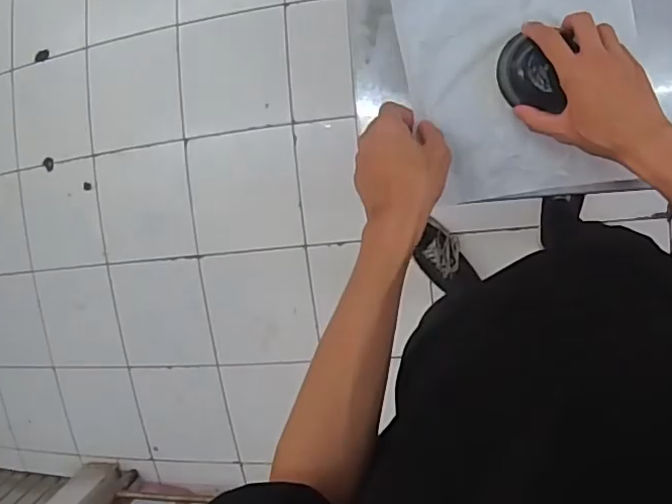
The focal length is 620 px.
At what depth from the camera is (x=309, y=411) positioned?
464 mm

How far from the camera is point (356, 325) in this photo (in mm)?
484

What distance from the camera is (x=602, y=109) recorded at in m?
0.482

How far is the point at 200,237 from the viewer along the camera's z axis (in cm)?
163.2

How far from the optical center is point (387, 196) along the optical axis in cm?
52.3

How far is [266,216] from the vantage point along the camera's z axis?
1.588 m

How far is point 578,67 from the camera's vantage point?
49.4 centimetres

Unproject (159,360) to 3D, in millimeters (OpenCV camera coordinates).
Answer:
(-519, 303, 1722)

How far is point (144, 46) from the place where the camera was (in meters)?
1.593

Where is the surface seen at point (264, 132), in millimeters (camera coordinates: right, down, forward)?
(-186, -297, 1547)

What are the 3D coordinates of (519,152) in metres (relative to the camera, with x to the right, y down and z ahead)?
(0.179, -0.100, 0.588)

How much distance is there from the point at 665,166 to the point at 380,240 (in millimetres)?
245

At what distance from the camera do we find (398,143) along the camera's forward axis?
0.545 m
